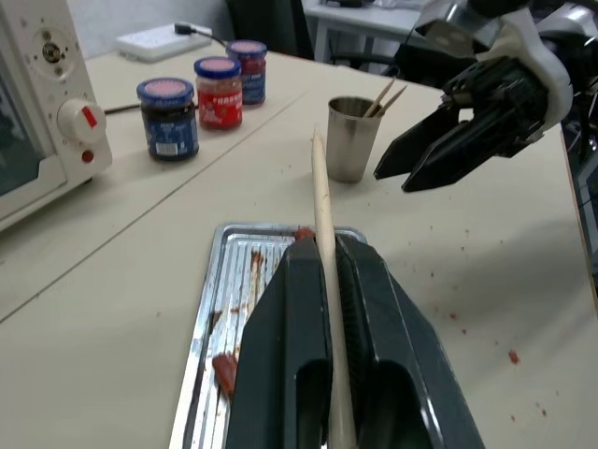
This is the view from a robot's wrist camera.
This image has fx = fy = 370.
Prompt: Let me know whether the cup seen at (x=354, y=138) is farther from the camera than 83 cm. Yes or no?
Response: no

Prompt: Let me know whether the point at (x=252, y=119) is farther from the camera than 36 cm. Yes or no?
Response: yes

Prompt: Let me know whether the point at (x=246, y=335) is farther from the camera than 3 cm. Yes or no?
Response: yes

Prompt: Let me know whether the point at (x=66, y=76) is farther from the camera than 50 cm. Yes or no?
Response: no

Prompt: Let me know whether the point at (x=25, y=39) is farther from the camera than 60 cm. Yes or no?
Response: no

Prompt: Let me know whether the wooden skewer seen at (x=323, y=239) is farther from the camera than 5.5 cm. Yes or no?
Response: yes

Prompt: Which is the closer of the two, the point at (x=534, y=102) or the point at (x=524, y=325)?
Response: the point at (x=534, y=102)

